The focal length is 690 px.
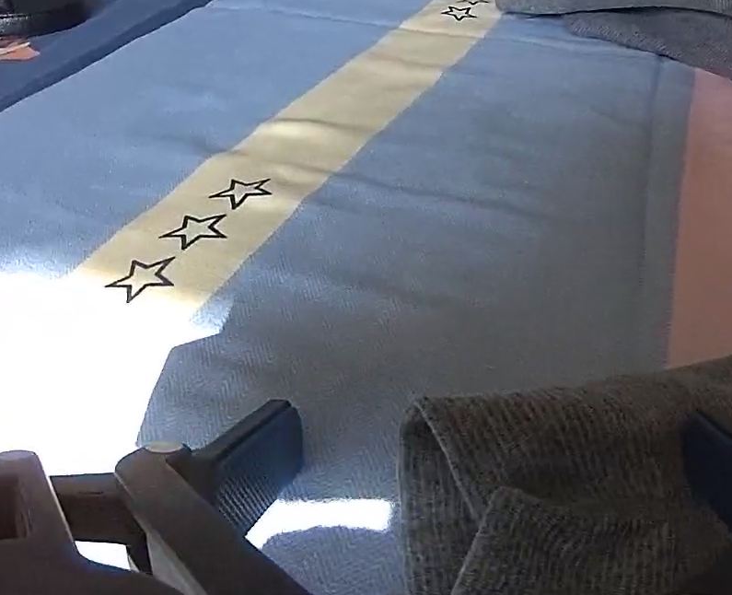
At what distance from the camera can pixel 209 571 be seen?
7.5 centimetres

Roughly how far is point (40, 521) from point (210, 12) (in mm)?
466

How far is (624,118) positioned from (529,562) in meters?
0.250

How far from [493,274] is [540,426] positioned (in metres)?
0.085

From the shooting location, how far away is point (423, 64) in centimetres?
37.5

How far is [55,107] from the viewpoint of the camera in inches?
13.84

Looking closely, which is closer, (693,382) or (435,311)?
(693,382)

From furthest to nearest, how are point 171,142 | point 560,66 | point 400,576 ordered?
point 560,66 > point 171,142 > point 400,576

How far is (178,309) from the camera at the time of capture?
8.42 inches

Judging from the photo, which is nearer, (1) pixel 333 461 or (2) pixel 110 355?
(1) pixel 333 461

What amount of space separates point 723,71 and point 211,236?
310mm

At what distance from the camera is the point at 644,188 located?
0.858 ft

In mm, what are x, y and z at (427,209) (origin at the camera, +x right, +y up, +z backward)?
(23, 33, -254)

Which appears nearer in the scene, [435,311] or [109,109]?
[435,311]

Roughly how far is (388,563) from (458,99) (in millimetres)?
250

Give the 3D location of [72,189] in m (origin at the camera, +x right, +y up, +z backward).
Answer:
(-0.129, 0.044, -0.278)

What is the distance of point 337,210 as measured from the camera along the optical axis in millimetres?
256

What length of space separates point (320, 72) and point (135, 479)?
31.5cm

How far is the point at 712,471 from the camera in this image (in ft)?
0.401

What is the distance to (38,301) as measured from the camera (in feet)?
0.720

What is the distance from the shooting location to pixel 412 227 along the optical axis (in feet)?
0.804

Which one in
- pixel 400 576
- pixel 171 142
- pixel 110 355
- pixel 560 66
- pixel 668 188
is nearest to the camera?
pixel 400 576

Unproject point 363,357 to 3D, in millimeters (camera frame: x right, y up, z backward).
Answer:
(-1, -17, -194)
